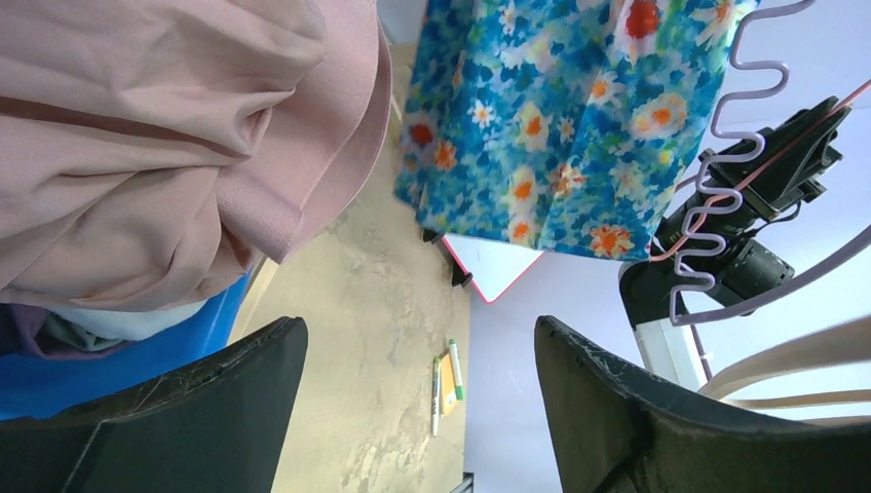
Input: In this photo, with respect to the blue bin near 43,385, does the pink cloth near 194,110 appear left or right?
Output: right
Input: As pictured, is the white garment near 131,326 to the left or the right of the gripper fingers?
Output: left
Input: in terms of distance from the camera, is the blue bin near 43,385 farther or closer than the pink cloth near 194,110?
Output: farther
